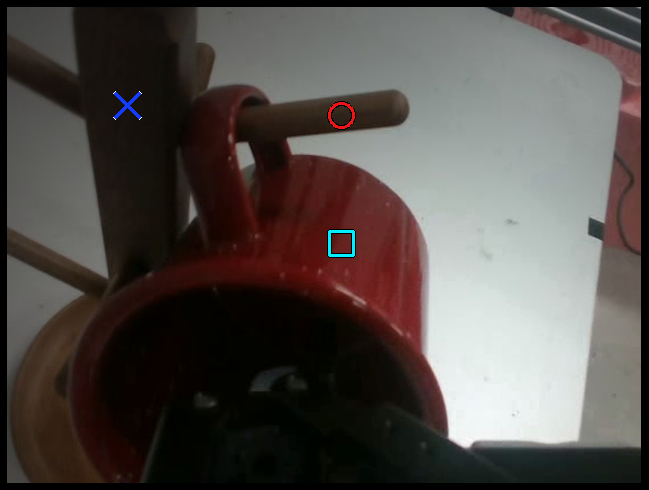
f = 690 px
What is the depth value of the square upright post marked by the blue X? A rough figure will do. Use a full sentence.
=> The square upright post marked by the blue X lies at roughly 17 centimeters from the camera.
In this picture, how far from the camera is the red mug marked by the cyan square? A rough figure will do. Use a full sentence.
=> Looking through the camera, the red mug marked by the cyan square is about 19 centimeters away.
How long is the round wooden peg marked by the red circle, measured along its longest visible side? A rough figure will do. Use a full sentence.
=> The length of the round wooden peg marked by the red circle is about 5 centimeters.
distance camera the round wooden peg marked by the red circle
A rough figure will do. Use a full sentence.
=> The round wooden peg marked by the red circle sits 18 centimeters from the camera.
